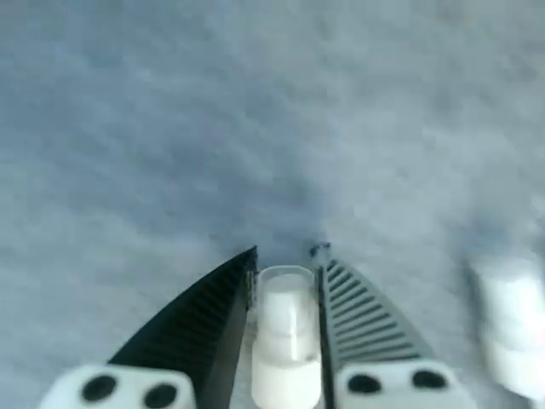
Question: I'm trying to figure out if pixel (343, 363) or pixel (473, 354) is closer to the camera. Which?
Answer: pixel (343, 363)

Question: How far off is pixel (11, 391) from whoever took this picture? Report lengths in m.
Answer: 0.159 m

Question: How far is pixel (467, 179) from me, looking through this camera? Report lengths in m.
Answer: 0.113 m

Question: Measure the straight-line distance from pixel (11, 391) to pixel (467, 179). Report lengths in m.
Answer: 0.192 m

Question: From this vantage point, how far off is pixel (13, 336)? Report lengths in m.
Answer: 0.147 m

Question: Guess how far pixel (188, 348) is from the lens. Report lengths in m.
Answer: 0.088 m

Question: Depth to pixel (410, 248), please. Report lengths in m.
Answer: 0.123 m

